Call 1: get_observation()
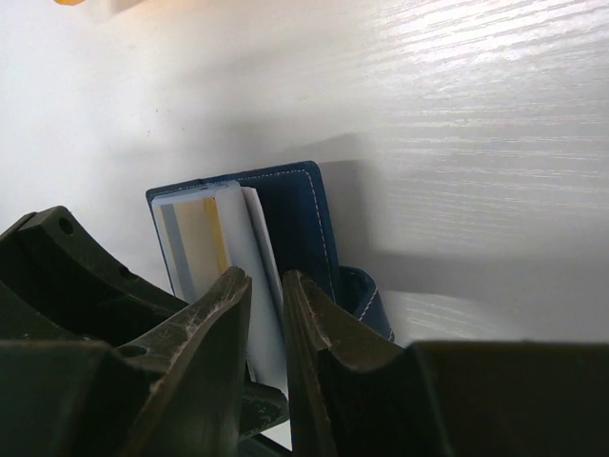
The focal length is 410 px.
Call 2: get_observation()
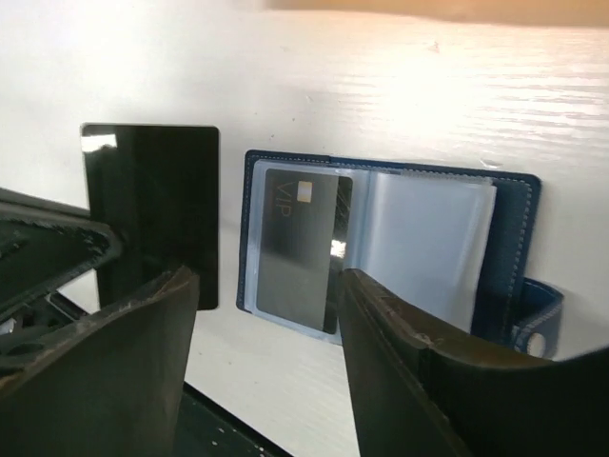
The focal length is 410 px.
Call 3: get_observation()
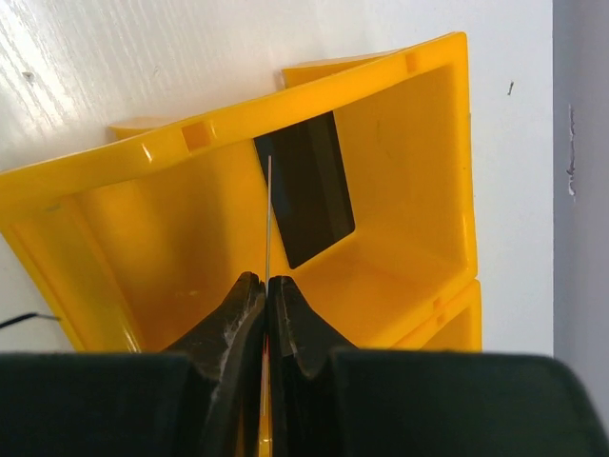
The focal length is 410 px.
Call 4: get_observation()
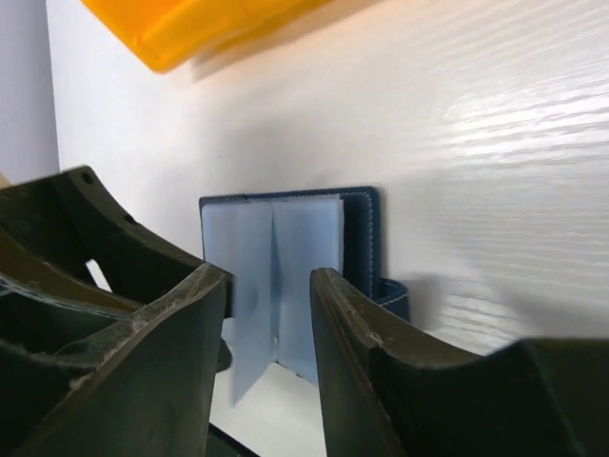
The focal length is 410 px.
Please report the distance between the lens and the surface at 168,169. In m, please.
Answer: 0.346
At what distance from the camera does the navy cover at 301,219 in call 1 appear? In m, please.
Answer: 0.184
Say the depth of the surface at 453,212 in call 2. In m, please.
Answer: 0.198
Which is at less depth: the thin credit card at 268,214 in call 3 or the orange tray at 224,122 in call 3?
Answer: orange tray
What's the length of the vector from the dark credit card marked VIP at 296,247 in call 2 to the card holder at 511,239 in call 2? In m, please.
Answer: 0.106
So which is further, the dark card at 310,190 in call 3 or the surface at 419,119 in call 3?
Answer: dark card at 310,190 in call 3
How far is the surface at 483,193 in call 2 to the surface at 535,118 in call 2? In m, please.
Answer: 0.036
